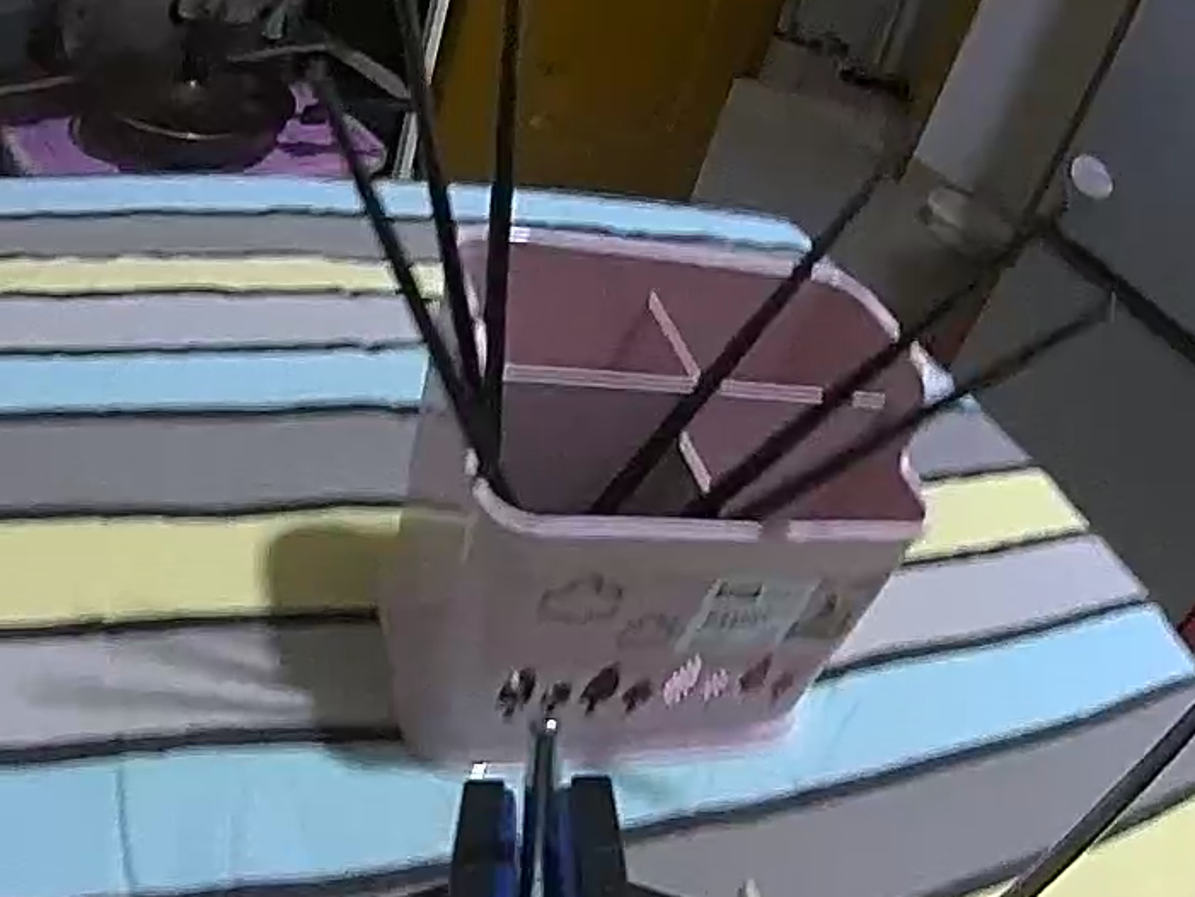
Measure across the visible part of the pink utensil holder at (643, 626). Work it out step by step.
Actual size: about 16.9 cm
Opposite edges: (631, 756), (683, 249)
Size in the image = sqrt((683 - 631)^2 + (756 - 249)^2) = 510 px
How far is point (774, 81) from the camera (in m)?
3.425
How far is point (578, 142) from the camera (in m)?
1.967
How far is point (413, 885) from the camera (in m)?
0.298
